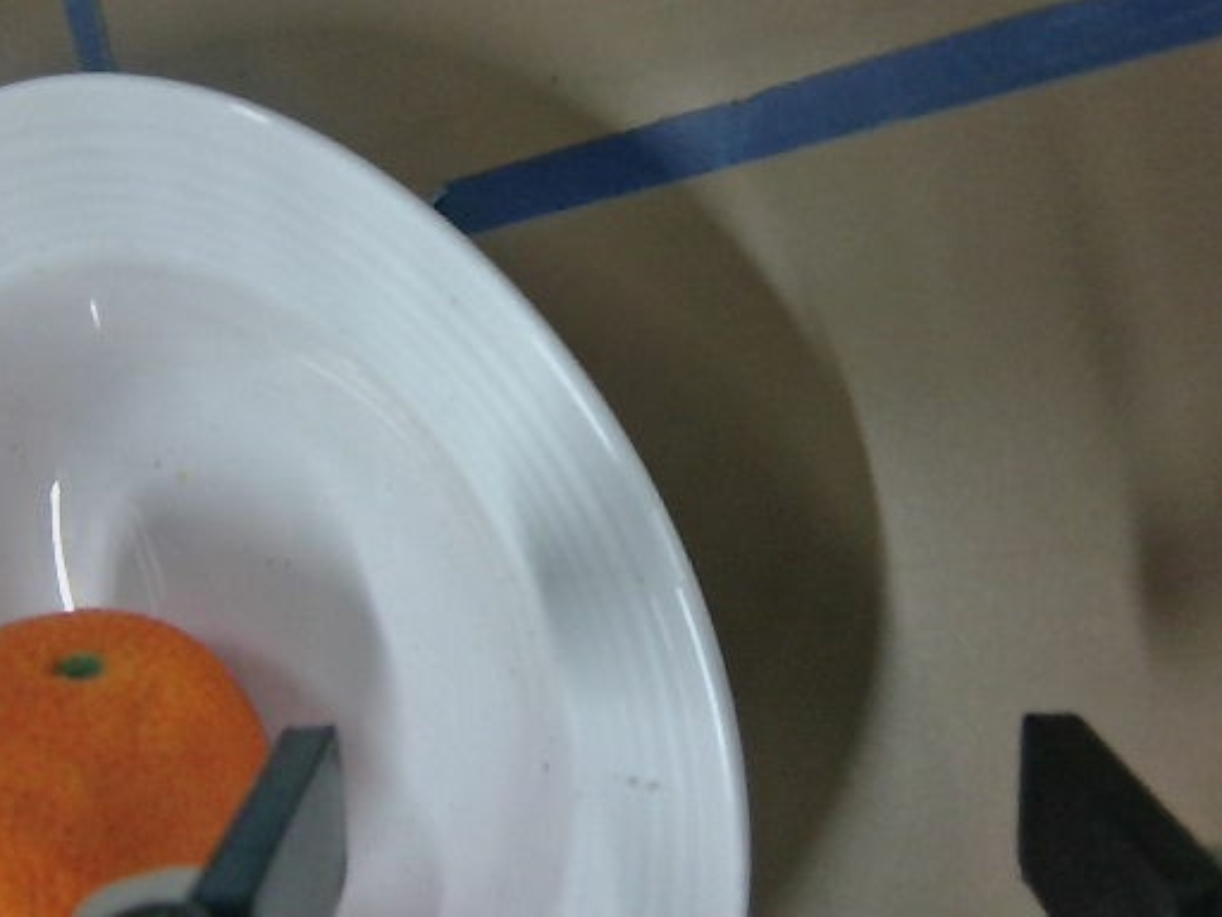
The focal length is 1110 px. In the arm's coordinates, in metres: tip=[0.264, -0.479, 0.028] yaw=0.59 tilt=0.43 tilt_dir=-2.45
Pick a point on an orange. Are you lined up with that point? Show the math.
Orange: at (75, 751)
Going straight down, the gripper lands at: (673, 743)
Error right in the image ≈ -0.099 m
Error up in the image ≈ -0.011 m
Image right, in the arm's axes = (cos(yaw), sin(yaw)) = (cos(0.59), sin(0.59)) = (0.831, 0.556)
Image up, in the arm's axes = (-sin(yaw), cos(yaw)) = (-0.556, 0.831)
Move = error right * image right + error up * image up = -0.099 * (0.831, 0.556) + (-0.011) * (-0.556, 0.831) = (-0.076, -0.064) m
New position = tip + move = (0.264, -0.479) + (-0.076, -0.064) = (0.188, -0.543) m
Length of the move = sqrt((-0.076)^2 + (-0.064)^2) = 0.099 m
Lined up (within 0.02 m)? 0.099 >= 0.02, so no
